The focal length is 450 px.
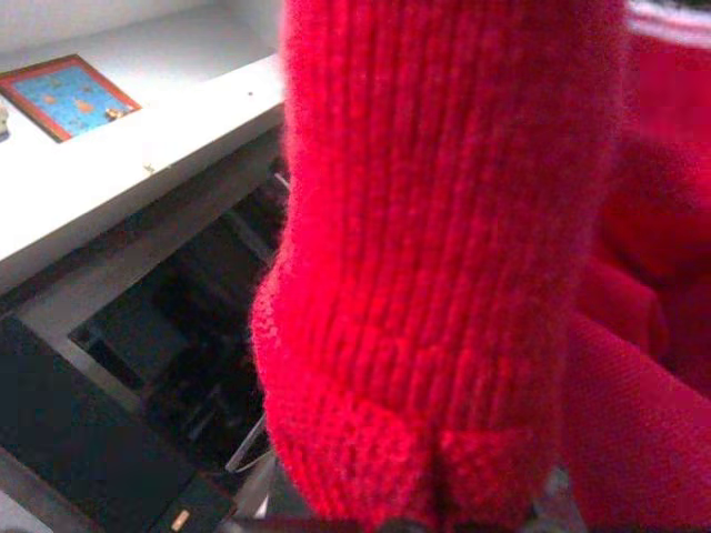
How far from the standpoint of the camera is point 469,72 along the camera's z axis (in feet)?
0.242

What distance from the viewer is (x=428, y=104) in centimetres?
7.5

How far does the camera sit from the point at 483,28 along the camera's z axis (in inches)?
2.85

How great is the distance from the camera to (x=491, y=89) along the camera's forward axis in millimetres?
74

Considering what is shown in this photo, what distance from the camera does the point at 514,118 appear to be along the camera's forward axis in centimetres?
7.6

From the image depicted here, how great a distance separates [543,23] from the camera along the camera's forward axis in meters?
0.074

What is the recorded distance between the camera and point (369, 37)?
0.074 m

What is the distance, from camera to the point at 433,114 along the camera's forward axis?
7.5 centimetres

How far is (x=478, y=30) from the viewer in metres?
0.072
